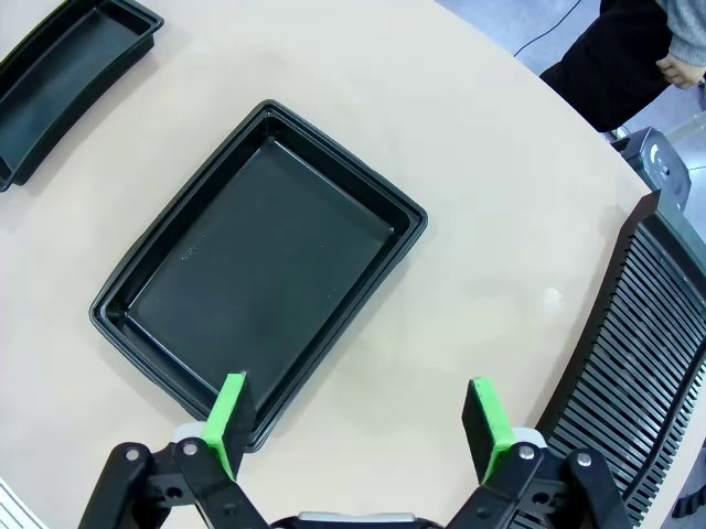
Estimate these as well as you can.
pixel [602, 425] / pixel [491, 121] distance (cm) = 27.4
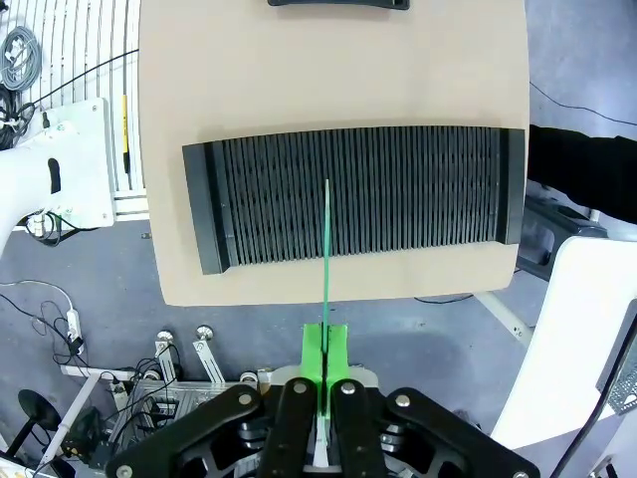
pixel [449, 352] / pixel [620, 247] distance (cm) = 125.3
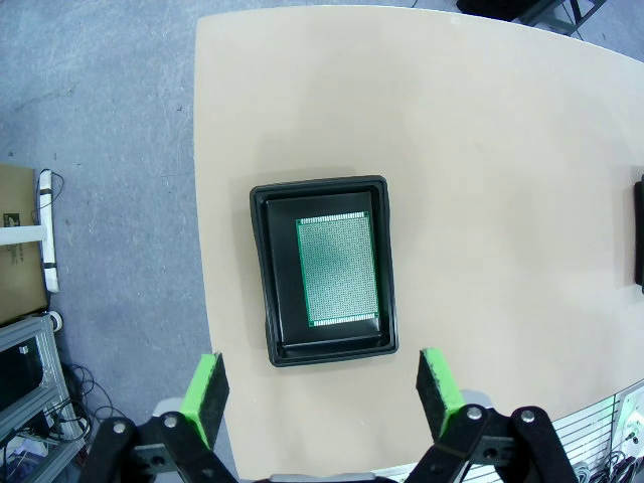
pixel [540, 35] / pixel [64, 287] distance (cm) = 167.9
